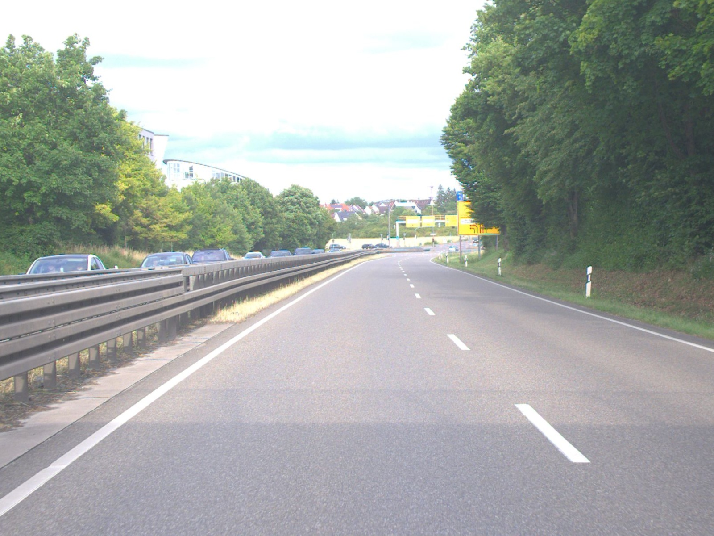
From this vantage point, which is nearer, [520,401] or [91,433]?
[91,433]

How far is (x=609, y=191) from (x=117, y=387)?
171 feet

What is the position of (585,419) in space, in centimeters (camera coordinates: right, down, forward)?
(200, 132, 1338)

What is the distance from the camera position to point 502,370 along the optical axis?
18601mm

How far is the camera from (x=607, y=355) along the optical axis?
21202mm

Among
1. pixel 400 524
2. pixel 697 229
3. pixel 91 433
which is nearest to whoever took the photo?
pixel 400 524

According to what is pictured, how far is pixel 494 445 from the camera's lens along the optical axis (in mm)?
11753

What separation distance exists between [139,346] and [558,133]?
159ft

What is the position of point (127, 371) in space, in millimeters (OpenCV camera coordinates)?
(-2757, 1241, 18423)

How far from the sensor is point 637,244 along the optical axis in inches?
2438

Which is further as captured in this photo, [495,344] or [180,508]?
[495,344]

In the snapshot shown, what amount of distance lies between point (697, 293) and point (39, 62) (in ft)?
139

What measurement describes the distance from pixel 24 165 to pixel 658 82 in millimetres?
41071

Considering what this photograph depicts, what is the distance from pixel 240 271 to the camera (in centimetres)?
3841

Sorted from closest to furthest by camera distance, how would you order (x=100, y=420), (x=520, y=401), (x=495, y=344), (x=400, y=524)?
(x=400, y=524), (x=100, y=420), (x=520, y=401), (x=495, y=344)

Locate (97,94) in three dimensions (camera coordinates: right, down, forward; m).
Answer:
(-12.75, -8.47, 75.10)

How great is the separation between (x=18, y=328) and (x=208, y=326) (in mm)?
15984

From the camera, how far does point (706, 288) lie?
4401cm

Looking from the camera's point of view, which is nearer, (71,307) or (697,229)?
(71,307)

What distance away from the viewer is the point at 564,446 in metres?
11.6

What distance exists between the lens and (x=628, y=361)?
20222 millimetres

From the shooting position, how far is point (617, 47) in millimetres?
37198

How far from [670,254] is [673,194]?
460cm
